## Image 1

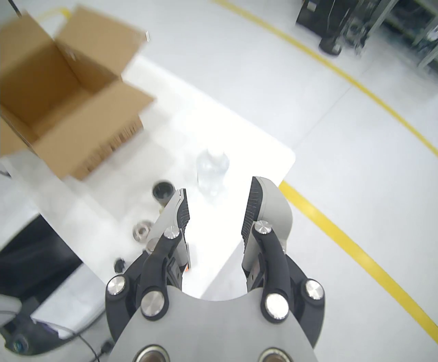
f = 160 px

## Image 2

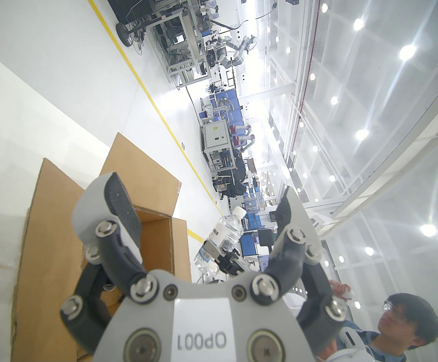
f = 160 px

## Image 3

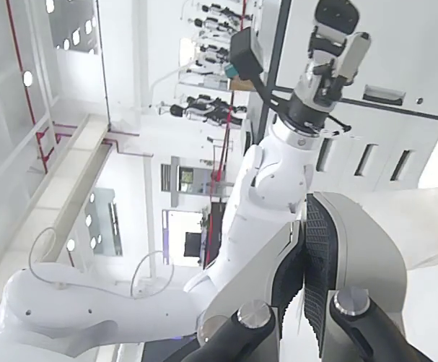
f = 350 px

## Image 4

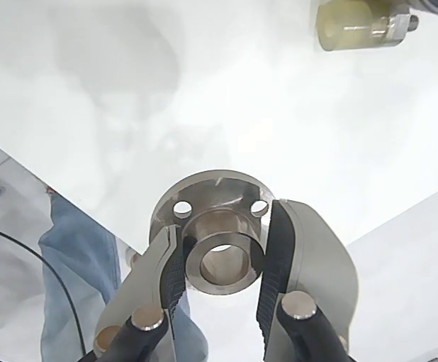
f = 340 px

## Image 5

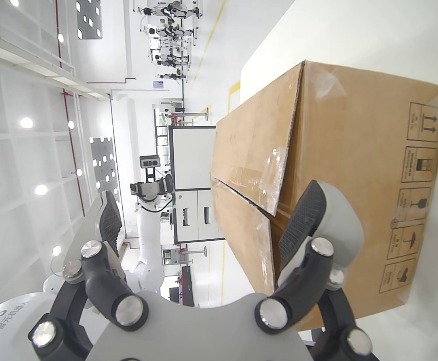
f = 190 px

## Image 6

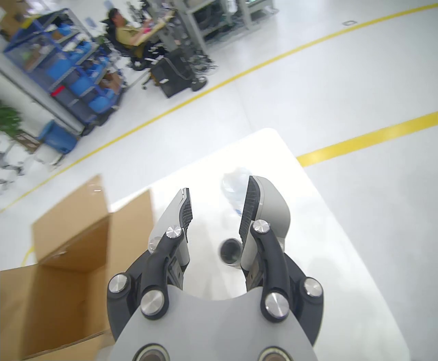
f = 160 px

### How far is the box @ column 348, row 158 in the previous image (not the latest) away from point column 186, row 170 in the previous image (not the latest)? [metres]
0.98

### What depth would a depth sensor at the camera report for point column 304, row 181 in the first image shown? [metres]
1.19

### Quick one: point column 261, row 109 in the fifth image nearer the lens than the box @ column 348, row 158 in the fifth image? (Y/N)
N

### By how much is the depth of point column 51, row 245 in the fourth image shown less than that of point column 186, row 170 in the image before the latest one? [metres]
0.50

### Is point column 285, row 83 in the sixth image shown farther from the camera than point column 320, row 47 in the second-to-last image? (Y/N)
Y

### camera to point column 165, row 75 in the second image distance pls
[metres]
3.06

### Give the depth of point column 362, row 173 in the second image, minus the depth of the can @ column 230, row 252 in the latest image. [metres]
4.55

